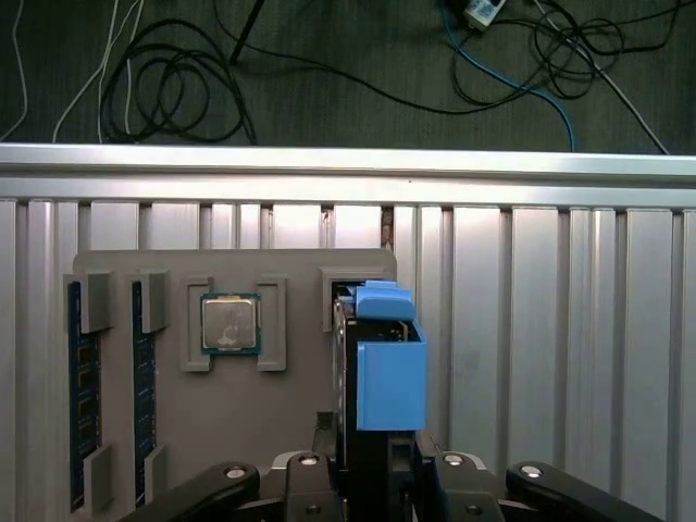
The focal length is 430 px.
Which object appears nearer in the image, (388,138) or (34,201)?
(34,201)

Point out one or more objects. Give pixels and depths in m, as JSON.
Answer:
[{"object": "ribbed metal counter", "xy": [544, 326], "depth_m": 0.290}, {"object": "grey moulded holder", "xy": [294, 413], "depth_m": 0.277}]

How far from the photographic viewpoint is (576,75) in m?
1.124

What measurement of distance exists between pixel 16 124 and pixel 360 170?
4.084 feet

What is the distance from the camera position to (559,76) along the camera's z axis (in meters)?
1.124

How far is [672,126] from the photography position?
3.712 ft

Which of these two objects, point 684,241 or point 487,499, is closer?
point 487,499

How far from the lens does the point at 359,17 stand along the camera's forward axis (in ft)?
3.649

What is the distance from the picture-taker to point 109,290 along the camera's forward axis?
27.0 cm

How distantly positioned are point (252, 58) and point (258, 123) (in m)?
0.171

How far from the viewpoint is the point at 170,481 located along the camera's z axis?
0.275 meters

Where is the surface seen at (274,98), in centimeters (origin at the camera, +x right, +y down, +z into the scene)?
(-19.0, -43.6, 110.8)

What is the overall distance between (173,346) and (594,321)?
0.922 feet

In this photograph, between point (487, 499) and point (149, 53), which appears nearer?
point (487, 499)

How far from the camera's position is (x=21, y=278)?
0.919ft

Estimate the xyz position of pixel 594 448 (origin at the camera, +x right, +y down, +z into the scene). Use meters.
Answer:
(0.168, 0.124, 0.291)

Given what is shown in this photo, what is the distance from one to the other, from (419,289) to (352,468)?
175 mm

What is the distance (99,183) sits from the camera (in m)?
0.281
